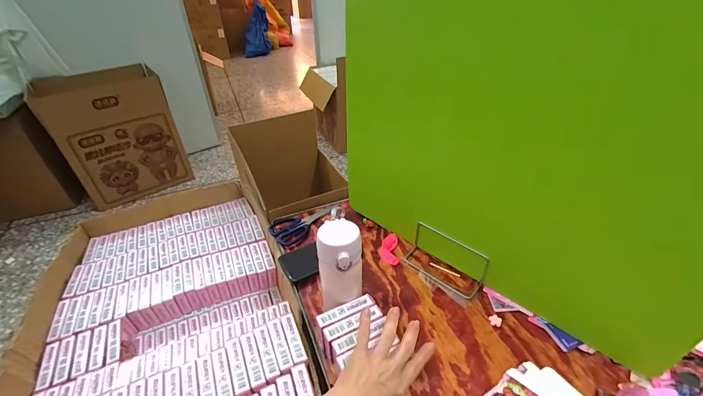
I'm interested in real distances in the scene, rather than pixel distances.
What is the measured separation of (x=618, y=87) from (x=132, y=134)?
1.94m

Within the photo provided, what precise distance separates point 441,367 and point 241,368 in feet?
1.01

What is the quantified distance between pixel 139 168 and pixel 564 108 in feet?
6.44

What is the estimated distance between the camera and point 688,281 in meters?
0.41

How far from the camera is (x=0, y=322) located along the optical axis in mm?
1376

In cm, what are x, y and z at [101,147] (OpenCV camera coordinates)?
(-129.0, -26.2, 166.4)

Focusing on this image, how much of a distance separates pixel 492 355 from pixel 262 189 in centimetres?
98.9

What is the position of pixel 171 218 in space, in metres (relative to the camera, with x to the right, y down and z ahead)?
(-0.490, 0.056, 0.877)

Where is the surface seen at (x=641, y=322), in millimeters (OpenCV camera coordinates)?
(420, 181, 467)

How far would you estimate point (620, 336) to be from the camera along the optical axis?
49.1 cm

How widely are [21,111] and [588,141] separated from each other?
218.7cm

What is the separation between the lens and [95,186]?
1.68 m

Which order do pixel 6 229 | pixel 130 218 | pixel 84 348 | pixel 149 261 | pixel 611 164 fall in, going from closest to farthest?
pixel 611 164
pixel 84 348
pixel 149 261
pixel 130 218
pixel 6 229

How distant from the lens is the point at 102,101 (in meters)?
1.46

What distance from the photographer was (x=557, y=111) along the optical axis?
55.6 centimetres

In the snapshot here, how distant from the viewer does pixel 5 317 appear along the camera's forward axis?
4.523 ft

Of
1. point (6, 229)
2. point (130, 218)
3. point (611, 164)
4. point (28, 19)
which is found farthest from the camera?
point (6, 229)

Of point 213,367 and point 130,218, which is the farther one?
point 130,218

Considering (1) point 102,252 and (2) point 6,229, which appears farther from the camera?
(2) point 6,229

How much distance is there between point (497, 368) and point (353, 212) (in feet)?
1.43

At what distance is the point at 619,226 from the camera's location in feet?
1.63

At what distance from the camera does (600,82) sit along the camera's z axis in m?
0.50

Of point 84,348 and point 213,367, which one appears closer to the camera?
point 213,367
